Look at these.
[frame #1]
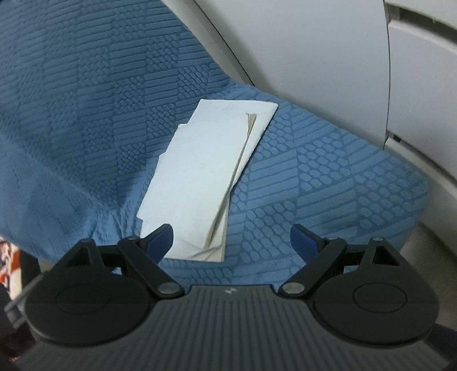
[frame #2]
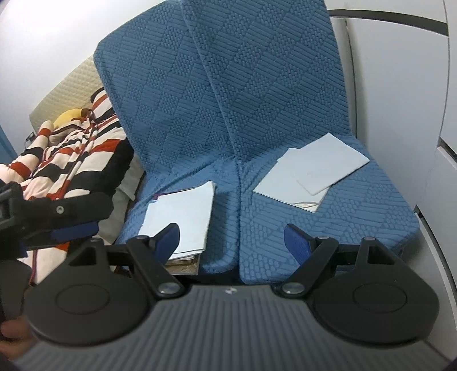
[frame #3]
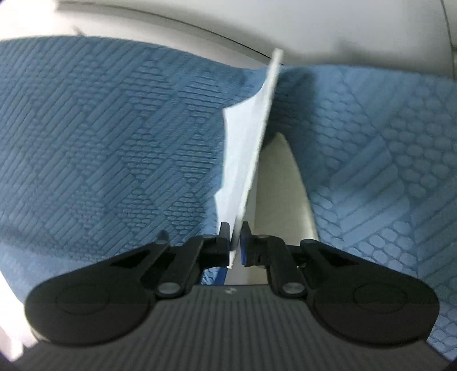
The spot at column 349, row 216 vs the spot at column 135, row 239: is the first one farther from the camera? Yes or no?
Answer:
no
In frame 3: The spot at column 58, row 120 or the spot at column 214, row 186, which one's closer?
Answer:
spot at column 58, row 120
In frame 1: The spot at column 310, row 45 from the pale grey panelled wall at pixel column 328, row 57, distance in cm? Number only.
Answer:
3.2
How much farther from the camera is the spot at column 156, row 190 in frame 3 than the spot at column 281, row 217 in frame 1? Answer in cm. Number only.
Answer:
9.7
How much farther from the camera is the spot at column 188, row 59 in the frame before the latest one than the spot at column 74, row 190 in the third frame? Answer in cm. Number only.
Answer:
25.4
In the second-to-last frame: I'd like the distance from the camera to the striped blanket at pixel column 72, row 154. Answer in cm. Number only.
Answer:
77.3
